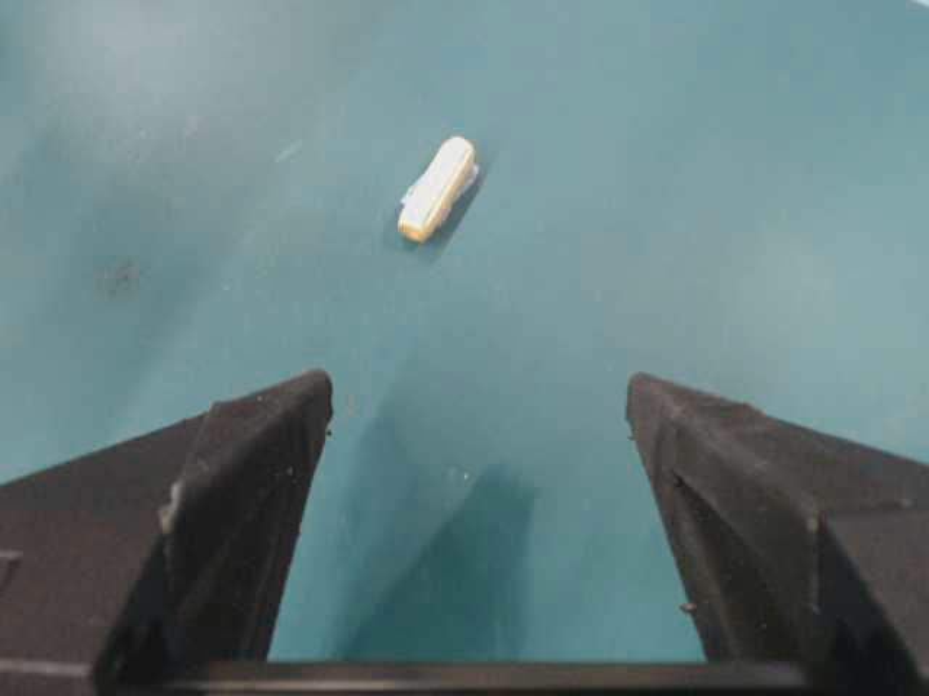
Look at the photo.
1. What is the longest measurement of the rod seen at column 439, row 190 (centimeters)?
I'd put the rod seen at column 439, row 190 at 2.7 cm.
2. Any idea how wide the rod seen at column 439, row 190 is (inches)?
Maybe 0.4 in.
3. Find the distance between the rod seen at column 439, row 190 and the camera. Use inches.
It's roughly 8.3 in from the lens.
